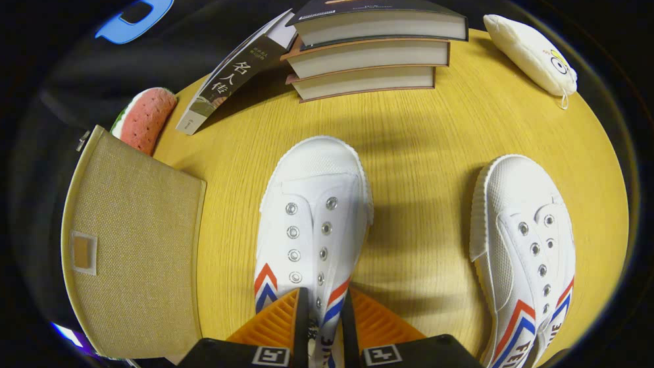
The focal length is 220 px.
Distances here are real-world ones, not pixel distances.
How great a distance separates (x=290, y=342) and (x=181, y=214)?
217mm

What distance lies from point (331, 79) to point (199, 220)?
254 millimetres

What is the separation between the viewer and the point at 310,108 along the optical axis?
253mm

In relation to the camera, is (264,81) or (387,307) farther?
(264,81)

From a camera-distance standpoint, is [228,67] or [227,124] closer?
[228,67]

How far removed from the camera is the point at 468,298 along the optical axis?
0.118 metres

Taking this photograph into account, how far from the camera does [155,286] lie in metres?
0.147

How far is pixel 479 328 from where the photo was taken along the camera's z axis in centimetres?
10.0

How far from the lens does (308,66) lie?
0.660ft

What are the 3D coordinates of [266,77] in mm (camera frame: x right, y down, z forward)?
(-105, -218, 326)

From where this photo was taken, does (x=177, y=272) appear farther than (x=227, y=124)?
No

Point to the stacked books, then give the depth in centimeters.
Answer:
(370,46), 16.7 centimeters

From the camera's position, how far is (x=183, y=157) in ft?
1.066

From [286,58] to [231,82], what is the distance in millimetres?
86

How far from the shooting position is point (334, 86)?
0.764 ft

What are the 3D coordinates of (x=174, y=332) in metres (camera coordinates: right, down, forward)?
(-0.177, 0.186, 0.137)

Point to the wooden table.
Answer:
[426,158]

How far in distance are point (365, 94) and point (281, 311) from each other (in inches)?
10.03

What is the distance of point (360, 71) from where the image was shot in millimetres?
205
